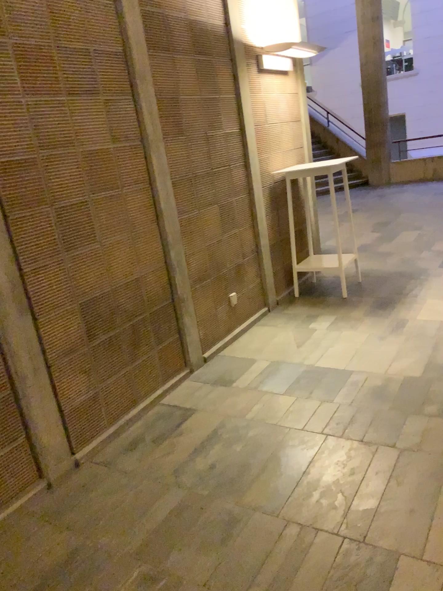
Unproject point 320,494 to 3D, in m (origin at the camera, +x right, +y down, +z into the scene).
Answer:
(0.42, 0.87, 2.08)

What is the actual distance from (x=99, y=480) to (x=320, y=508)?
109cm

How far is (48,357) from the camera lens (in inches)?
95.6

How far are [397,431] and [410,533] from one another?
629mm

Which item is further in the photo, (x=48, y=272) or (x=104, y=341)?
(x=104, y=341)

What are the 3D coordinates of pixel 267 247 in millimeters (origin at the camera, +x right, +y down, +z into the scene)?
(418, -372, 4348)

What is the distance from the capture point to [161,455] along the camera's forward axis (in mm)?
2545

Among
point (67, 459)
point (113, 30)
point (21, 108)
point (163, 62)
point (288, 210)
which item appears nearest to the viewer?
point (21, 108)

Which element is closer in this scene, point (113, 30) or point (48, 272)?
point (48, 272)

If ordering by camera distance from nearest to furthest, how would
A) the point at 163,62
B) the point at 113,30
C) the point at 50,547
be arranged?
the point at 50,547, the point at 113,30, the point at 163,62

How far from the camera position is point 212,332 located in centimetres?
372

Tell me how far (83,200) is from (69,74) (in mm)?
638

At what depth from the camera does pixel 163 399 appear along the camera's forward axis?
3119 millimetres

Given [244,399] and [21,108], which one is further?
[244,399]

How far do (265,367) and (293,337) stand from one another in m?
0.49

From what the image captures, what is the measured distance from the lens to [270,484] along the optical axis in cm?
219

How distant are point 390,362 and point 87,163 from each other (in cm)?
216

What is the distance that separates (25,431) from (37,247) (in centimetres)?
88

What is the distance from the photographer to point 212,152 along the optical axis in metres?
3.65

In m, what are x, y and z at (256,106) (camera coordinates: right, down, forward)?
(0.30, -1.54, 4.13)

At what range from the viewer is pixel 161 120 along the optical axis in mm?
3146

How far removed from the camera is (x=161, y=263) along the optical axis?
126 inches

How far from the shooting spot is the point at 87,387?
8.75ft
